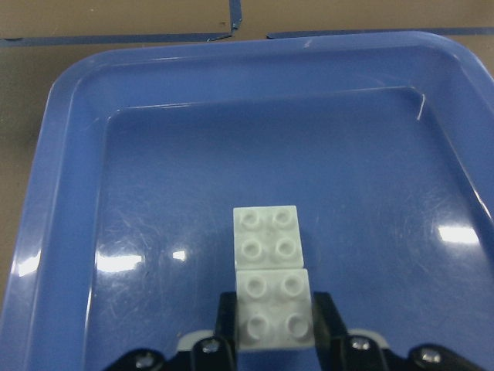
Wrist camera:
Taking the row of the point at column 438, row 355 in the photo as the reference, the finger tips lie above it.
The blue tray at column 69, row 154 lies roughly 136 mm from the fingertips.
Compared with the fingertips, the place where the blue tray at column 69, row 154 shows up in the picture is higher.
